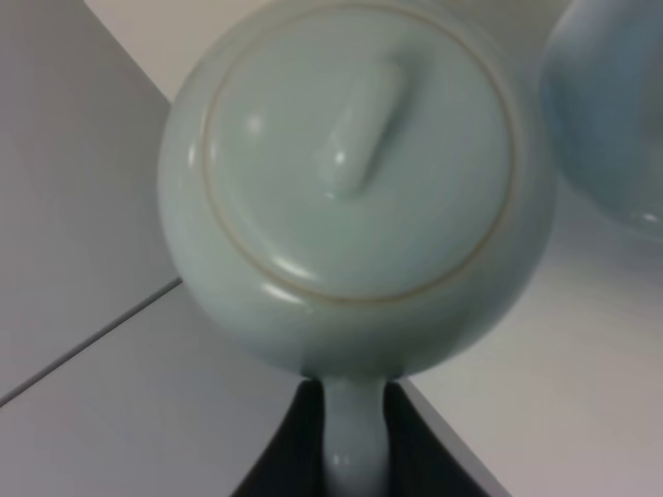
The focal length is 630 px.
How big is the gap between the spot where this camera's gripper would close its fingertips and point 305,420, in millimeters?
24

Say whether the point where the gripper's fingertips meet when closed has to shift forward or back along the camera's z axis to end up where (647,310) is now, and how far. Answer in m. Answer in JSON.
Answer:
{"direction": "forward", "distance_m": 0.074}

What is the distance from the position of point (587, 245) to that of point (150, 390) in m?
0.29

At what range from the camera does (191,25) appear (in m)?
0.29

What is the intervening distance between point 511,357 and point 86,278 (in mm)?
298

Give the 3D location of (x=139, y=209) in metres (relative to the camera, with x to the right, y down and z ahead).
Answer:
(-0.144, -0.032, 0.462)

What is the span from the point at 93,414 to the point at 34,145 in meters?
0.20

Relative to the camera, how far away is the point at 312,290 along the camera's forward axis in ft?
0.31

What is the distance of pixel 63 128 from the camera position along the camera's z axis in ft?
1.53

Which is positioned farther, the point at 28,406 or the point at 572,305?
the point at 28,406

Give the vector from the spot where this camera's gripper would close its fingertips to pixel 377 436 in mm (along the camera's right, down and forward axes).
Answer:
(3, -2, -28)

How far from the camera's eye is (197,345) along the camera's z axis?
1.373 ft

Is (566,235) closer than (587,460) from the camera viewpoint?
Yes

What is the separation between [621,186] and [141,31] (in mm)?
258

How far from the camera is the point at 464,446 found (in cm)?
31.4

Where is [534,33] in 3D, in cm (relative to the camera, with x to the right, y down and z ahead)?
(5.5, -6.1, 17.7)

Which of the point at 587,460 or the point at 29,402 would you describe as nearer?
the point at 587,460

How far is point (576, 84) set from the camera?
0.468 ft

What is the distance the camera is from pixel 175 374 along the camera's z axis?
404 mm

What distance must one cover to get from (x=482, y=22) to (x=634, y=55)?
5.7cm

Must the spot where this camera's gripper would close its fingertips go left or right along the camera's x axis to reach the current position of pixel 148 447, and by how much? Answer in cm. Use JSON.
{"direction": "left", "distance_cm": 11.6}

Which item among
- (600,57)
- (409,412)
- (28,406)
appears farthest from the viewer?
(28,406)

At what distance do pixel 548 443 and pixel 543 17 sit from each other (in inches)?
6.86

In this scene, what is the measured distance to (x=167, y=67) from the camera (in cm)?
32.5

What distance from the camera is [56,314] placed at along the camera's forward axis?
412mm

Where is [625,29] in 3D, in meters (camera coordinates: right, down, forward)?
(0.061, -0.047, 0.134)

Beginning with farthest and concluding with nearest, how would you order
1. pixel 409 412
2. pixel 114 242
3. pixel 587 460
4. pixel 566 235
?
pixel 114 242 > pixel 587 460 > pixel 566 235 > pixel 409 412
